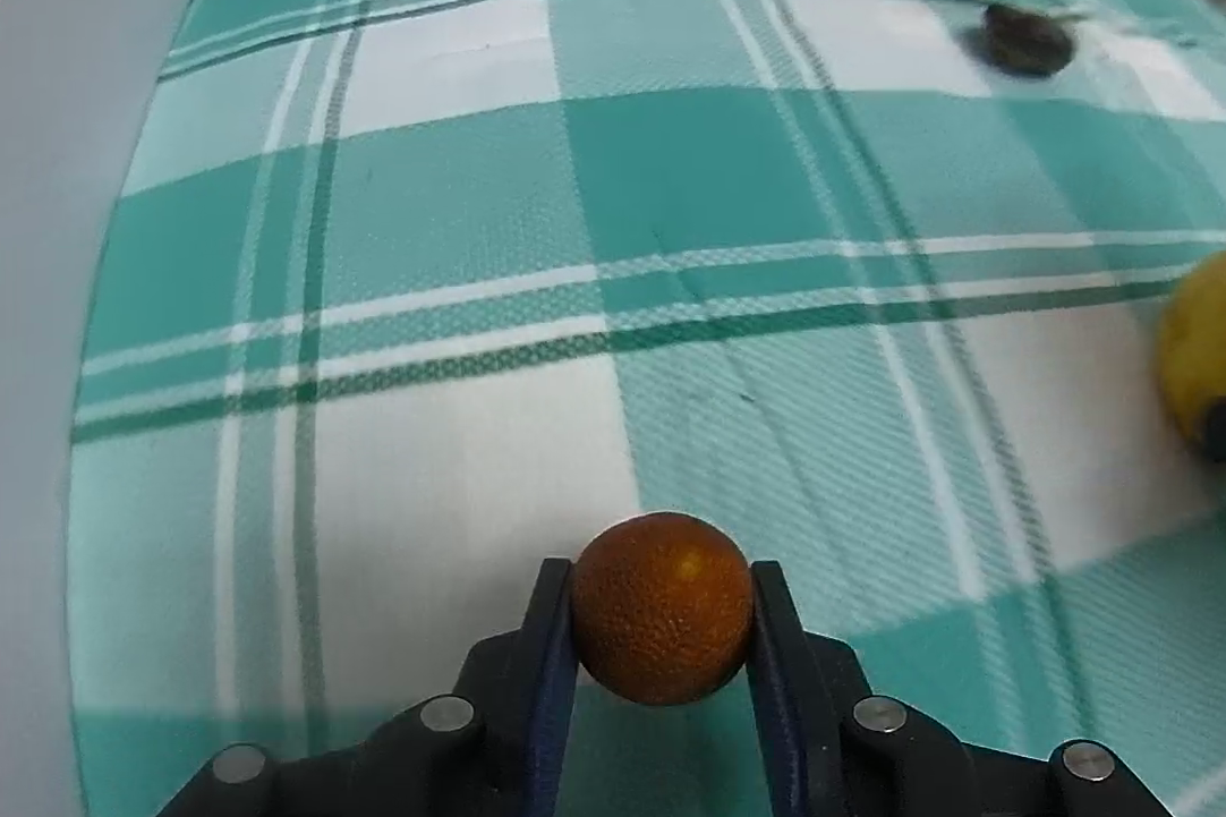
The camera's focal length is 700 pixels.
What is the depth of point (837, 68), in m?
0.233
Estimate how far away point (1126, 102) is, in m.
0.250
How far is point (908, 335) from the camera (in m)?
0.179
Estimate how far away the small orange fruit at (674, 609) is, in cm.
10.2
